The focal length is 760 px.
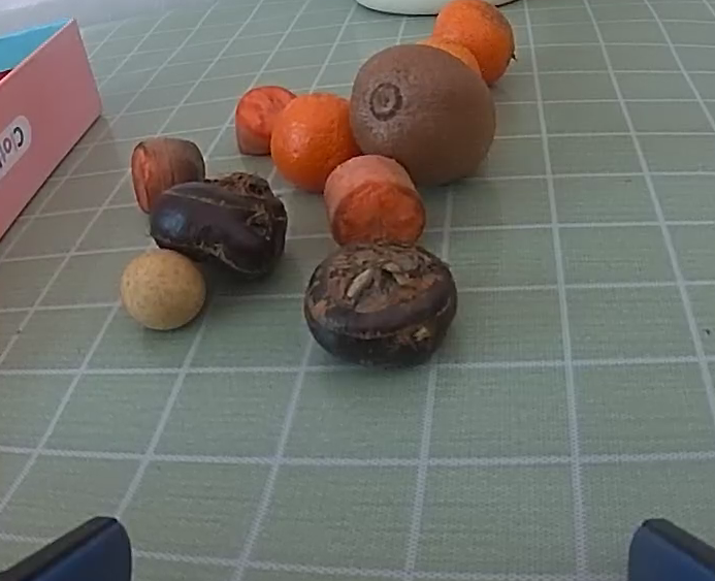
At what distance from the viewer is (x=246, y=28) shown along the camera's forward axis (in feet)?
1.591

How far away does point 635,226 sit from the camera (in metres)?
0.245

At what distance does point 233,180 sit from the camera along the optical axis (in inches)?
9.70

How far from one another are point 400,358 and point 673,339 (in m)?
0.076

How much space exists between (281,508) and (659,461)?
9.1 cm

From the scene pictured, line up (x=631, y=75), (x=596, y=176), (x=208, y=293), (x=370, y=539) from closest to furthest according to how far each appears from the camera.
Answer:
1. (x=370, y=539)
2. (x=208, y=293)
3. (x=596, y=176)
4. (x=631, y=75)

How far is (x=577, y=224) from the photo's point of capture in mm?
251

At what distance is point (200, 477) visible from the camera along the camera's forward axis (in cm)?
18.8

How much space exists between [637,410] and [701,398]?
0.058 feet

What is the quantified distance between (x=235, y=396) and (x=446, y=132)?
10.8 cm

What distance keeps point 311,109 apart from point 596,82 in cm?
14.7

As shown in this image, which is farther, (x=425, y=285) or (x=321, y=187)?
(x=321, y=187)

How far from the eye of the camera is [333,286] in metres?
0.207

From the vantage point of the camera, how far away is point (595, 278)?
0.227 metres

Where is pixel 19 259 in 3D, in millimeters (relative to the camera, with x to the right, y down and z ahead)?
(-140, -14, 296)

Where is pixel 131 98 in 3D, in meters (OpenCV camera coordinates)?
(-0.129, -0.111, 0.419)

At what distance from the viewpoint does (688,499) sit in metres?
0.157

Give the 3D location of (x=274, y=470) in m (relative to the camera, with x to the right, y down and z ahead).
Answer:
(-0.021, 0.044, 0.186)

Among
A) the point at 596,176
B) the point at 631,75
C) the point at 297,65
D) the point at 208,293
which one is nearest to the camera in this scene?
the point at 208,293

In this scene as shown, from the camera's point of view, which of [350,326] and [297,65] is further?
[297,65]

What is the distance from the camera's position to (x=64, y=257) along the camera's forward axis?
0.290 meters

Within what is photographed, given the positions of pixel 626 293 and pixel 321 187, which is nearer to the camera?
pixel 626 293

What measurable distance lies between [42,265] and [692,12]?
0.370 m
